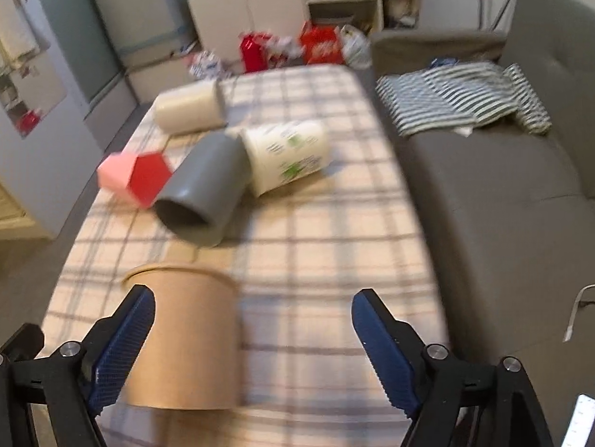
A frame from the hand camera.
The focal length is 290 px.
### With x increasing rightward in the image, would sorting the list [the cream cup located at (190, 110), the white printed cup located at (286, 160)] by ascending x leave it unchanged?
Yes.

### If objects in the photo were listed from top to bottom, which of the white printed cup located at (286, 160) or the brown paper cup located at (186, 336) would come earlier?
The white printed cup.

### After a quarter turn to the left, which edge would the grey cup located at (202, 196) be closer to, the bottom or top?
Bottom.

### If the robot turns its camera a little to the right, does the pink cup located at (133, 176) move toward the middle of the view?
No.

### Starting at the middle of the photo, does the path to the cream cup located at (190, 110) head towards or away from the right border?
Away from.

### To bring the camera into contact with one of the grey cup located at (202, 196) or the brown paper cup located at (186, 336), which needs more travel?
The grey cup.

